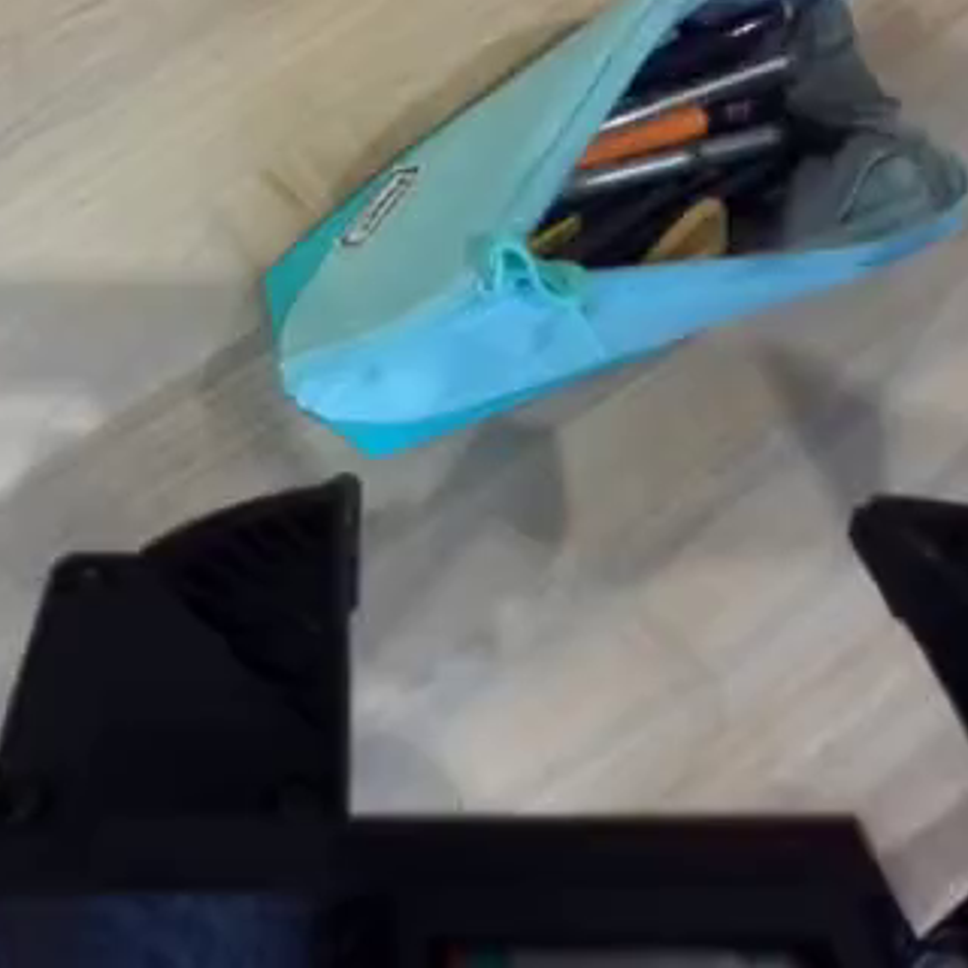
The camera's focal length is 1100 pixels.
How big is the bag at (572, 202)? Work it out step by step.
True size: about 22.8 cm
Edges: (276, 337), (866, 70)
Size in pixels = sqrt((866 - 276)^2 + (337 - 70)^2) = 648 px
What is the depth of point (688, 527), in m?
0.428
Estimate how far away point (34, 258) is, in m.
0.365
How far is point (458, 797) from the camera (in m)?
0.408
